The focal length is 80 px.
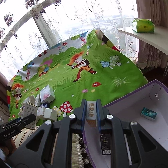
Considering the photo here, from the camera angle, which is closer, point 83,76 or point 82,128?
point 82,128

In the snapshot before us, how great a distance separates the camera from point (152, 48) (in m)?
0.593

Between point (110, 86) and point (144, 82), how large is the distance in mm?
135

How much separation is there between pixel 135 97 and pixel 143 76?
92 millimetres

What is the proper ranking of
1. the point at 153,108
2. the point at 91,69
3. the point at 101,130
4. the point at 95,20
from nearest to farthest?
the point at 101,130, the point at 153,108, the point at 91,69, the point at 95,20

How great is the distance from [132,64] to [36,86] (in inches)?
23.87

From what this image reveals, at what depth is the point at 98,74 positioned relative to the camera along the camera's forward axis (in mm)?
346

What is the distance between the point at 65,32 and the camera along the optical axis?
588 mm

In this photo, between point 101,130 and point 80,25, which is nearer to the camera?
point 101,130

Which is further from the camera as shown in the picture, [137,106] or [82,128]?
[137,106]

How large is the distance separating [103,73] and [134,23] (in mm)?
394

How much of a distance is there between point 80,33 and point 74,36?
6.7 cm

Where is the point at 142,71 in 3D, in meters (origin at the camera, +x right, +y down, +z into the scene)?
(0.771, -0.157, 0.830)

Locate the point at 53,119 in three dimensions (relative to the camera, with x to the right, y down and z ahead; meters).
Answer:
(-0.113, 0.129, 0.255)

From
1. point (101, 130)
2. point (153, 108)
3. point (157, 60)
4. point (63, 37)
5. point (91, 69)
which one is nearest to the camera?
point (101, 130)

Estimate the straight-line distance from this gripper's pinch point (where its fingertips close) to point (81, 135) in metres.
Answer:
0.139

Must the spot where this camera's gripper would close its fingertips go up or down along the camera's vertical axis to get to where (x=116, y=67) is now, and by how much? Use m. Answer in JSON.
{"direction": "up", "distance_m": 0.101}

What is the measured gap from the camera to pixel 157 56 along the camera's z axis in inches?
24.90

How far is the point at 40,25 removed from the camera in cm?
48.4

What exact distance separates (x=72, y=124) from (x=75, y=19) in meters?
0.732

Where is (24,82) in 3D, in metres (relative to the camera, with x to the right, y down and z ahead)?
(-0.563, -0.009, 0.593)

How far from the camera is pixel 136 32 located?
0.331 meters

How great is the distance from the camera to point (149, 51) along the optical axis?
0.645m

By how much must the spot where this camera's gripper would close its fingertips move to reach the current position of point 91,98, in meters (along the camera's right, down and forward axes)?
(0.013, 0.020, 0.142)

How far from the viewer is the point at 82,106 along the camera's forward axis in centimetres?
9.8

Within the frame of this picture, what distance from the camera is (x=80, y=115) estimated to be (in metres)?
0.081

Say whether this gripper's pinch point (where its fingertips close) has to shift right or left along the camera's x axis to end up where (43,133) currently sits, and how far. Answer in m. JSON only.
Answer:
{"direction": "left", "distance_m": 0.050}
